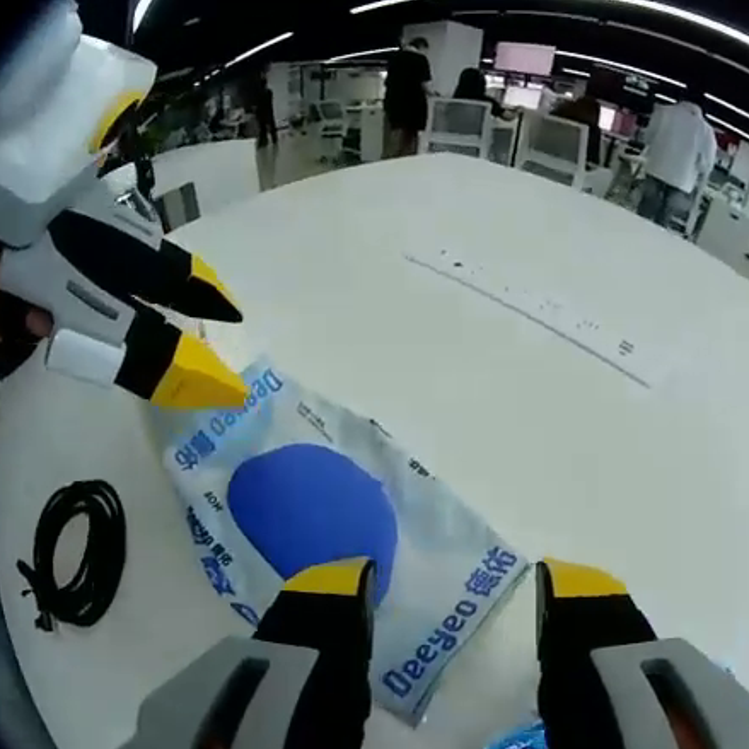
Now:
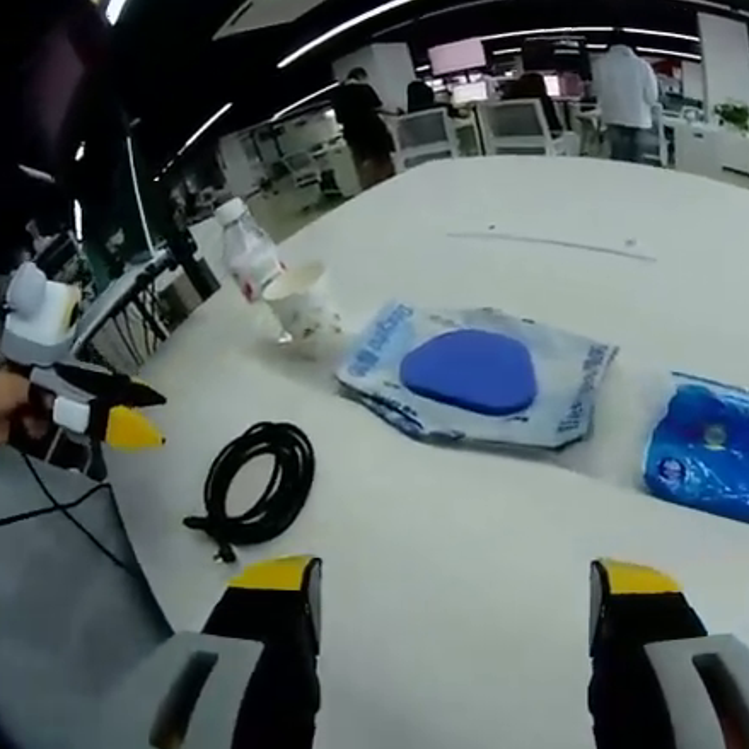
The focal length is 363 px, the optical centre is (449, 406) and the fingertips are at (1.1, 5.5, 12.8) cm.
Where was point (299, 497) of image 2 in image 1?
[106, 595]
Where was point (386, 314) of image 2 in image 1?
[251, 378]
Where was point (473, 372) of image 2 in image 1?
[316, 525]
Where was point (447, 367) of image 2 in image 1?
[288, 502]
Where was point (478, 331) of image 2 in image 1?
[346, 459]
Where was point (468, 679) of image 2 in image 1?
out of view
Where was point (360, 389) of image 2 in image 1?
[179, 490]
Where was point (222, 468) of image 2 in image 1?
[51, 516]
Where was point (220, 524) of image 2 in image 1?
[45, 584]
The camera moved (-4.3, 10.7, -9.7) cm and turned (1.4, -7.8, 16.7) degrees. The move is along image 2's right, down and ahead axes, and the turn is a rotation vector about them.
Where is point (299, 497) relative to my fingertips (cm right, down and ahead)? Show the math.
Same point in image 1: (106, 595)
Lens distortion: too large to triangulate
Estimated depth ≈ 23.2 cm
Right of the camera ≈ -10.5 cm
Down from the camera ≈ 6.3 cm
From the fingertips = (right, down, depth) - fingertips = (-10.5, 6.3, 23.2) - (1.1, 5.5, 12.8) = (-11.6, 0.8, 10.4) cm
If I closed now, would that point be between the fingertips? no
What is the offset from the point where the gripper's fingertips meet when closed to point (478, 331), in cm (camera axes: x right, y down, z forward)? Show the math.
Same point in image 1: (346, 459)
Lens distortion: small
With the camera's turn undone = (346, 459) rotated by (-1.4, 7.8, -16.7) degrees = (417, 486)
Disparity in y = 486 - 331 = 155 px
Pixels from centre = 486 - 406 = 80 px
Depth = (focal length * move down - pixels from centre * move ahead) / disparity = (363 * 10.7 - 80 * (-9.7)) / 155 = (3884.1 - (-776)) / 155 = 4660.1 / 155 = 30.1 cm
Right of the camera = (x - centre x) * depth / focal length = (478 - 449) * 30.1 / 363 = 2.4 cm
Down from the camera = (y - centre y) * depth / focal length = (331 - 406) * 30.1 / 363 = -6.2 cm
From the fingertips = (right, down, depth) - fingertips = (2.4, -6.2, 30.1) - (1.1, 5.5, 12.8) = (1.3, -11.7, 17.3) cm
If I closed now, would that point be between the fingertips? no
